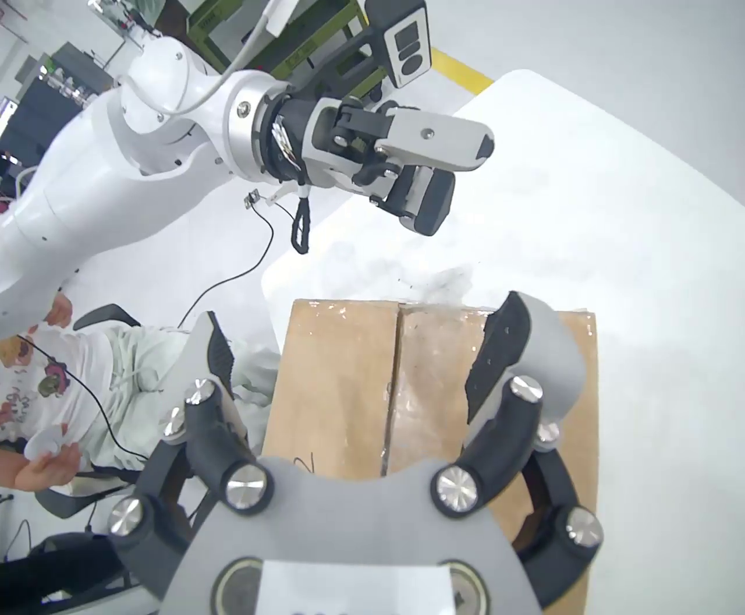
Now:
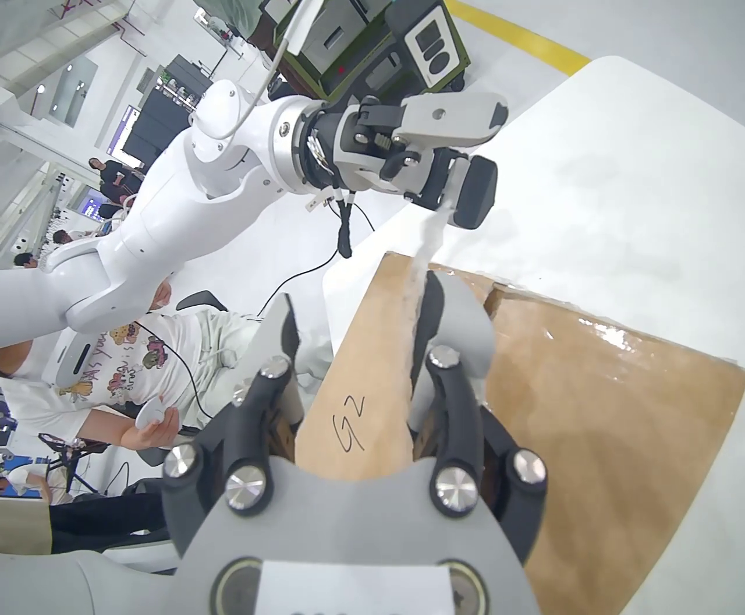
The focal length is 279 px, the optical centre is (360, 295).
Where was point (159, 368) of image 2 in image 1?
[59, 397]
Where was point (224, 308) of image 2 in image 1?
[137, 323]
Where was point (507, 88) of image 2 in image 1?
[424, 102]
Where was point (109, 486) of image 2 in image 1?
[8, 550]
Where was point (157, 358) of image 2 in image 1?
[57, 384]
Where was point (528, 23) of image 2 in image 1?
[438, 42]
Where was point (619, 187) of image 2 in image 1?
[537, 179]
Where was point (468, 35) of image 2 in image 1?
hidden
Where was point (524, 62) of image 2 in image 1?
[436, 77]
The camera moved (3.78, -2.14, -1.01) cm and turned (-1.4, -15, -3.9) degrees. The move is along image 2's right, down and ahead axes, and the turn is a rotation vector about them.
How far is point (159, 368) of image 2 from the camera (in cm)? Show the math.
Match in image 1: (59, 397)
Lens distortion: too large to triangulate
Depth ≈ 78.5 cm
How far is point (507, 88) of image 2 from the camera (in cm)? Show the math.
Match in image 1: (424, 102)
Lens distortion: too large to triangulate
Depth ≈ 121.0 cm
